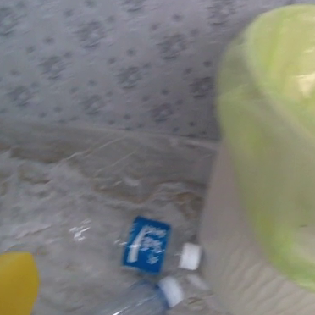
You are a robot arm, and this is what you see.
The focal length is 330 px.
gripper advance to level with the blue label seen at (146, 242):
22.8 centimetres
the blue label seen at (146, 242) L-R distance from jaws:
Left: 6.2 centimetres
